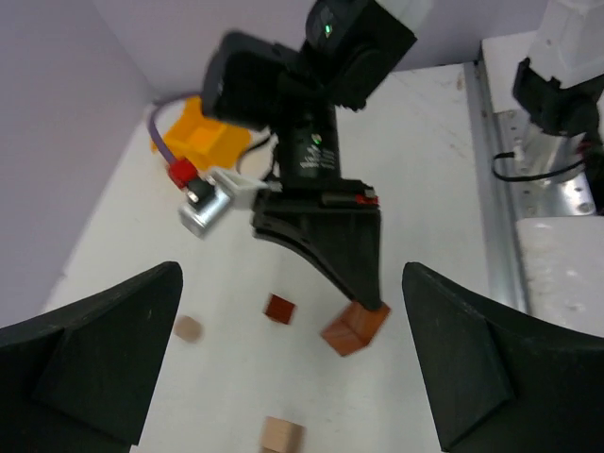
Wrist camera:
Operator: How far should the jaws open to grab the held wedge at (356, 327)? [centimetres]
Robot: About 3.1 cm.
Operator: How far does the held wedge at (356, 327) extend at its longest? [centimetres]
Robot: I make the held wedge at (356, 327) about 4.4 cm.
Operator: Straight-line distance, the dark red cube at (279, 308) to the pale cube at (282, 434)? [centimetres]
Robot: Straight line: 15.9 cm.
